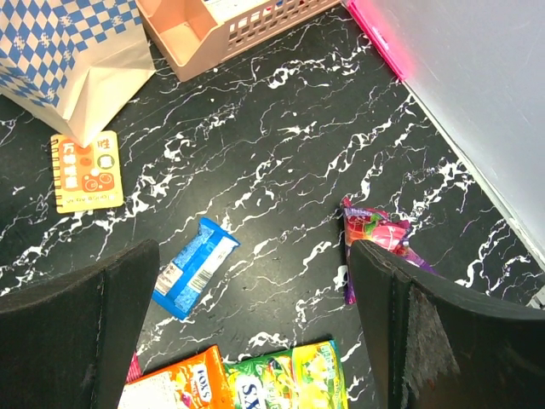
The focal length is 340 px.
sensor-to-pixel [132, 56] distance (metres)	0.419
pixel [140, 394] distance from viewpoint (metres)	0.398
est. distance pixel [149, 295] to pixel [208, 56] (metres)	0.417
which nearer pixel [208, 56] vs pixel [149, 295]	pixel [149, 295]
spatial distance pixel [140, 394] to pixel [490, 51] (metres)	0.631
